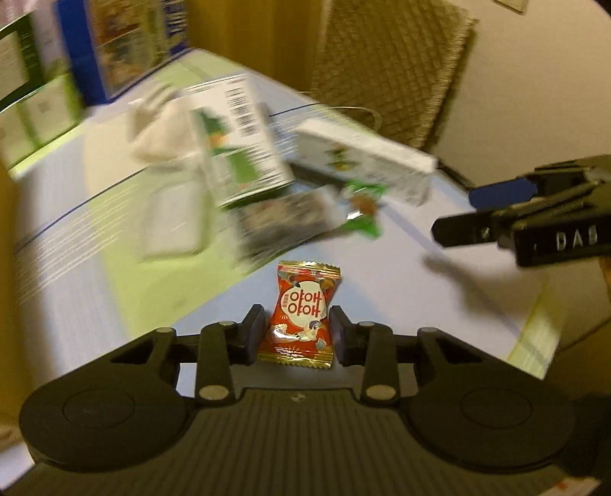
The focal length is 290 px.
1. What's the as-the-crow-flies distance from the candy wrapper at 299,316 to the surface at 68,159? Give it in cm. A rough figure will do. Number only.
36
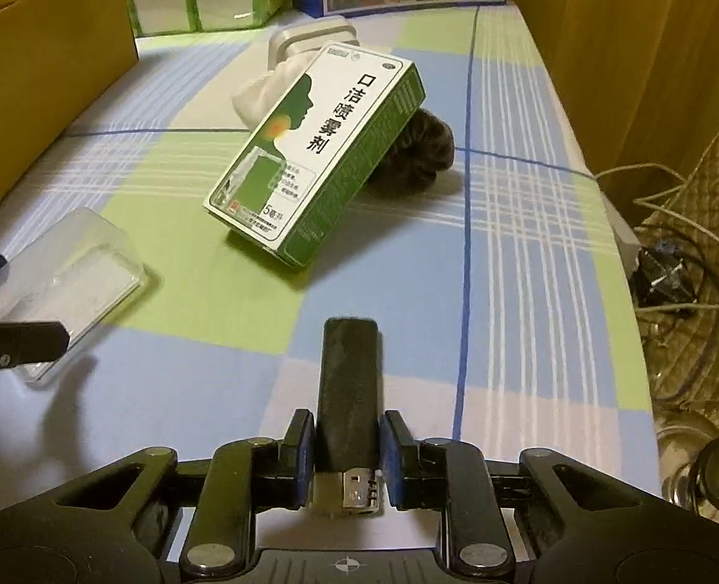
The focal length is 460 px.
2. What's the as-the-crow-flies distance from the surface at 140,47 to the black lighter at 349,385? Give it in cm. A rough figure will do. Number only.
50
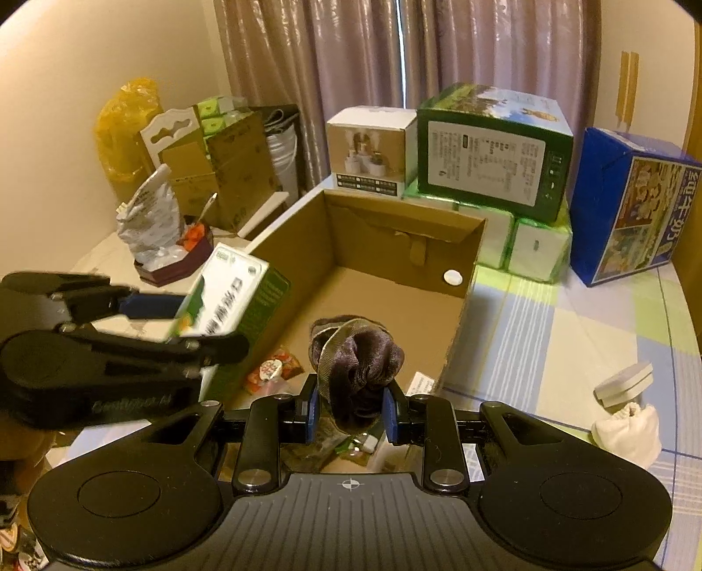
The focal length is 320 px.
3. What's the as-the-crow-flies distance from the surface at 203,201 to the cardboard box at 395,246? Give it in cm. A rough figure will do. Number only.
96
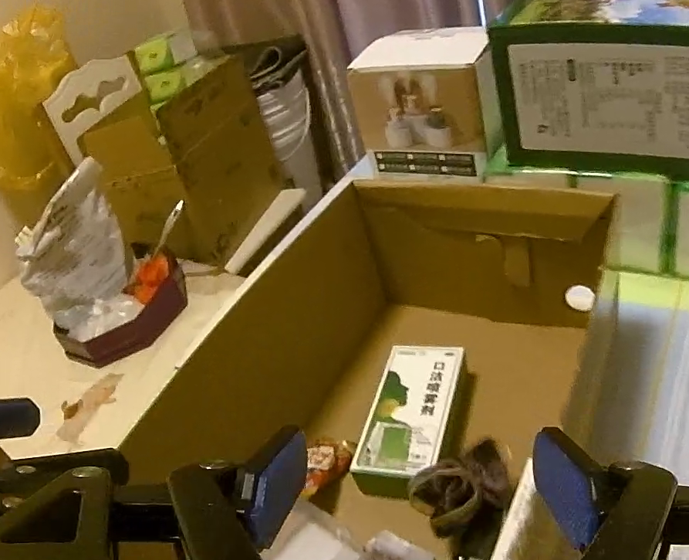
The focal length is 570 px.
4. What's the as-the-crow-flies distance from the surface at 26,444 to the surface at 102,62? Give it in cm. A rough figure will do. Number only.
102
